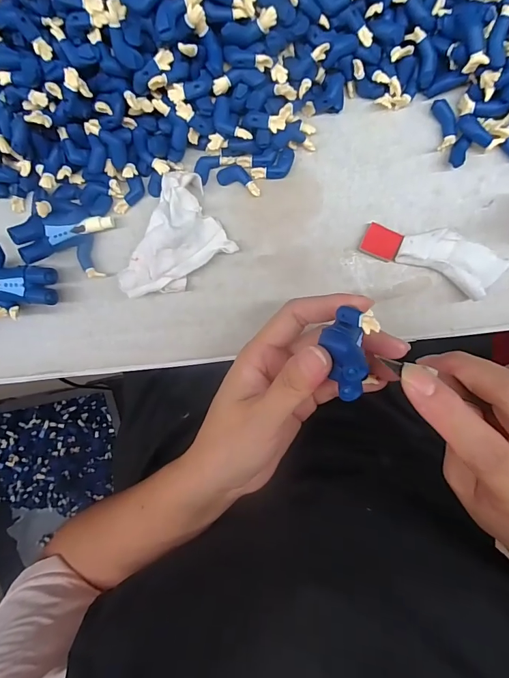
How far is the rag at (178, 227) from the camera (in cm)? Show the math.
Endpoints: (122, 291), (218, 221)
True span ≈ 7.4 cm
Span in pixels = sqrt((218 - 122)^2 + (291 - 221)^2) = 119 px
Focal length ≈ 390 px
Depth = focal length * true span / span in pixels = 390 * 7.4 / 119 = 24.3 cm
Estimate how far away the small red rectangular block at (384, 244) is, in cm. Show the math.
Endpoints: (363, 236), (398, 251)
True span ≈ 2.5 cm
Span in pixels = sqrt((398 - 363)^2 + (251 - 236)^2) = 38 px
Depth = focal length * true span / span in pixels = 390 * 2.5 / 38 = 25.7 cm
